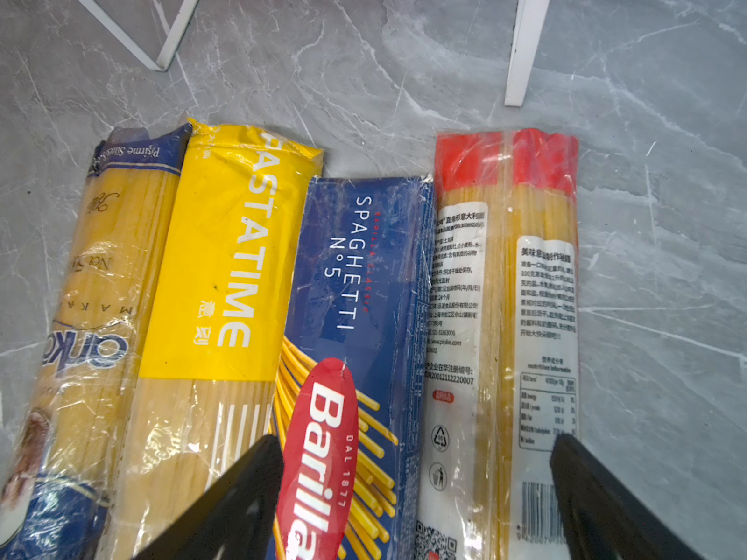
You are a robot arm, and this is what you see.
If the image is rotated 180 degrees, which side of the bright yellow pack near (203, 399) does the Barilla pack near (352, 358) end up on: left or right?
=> Left
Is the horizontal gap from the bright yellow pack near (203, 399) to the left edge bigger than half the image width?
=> No
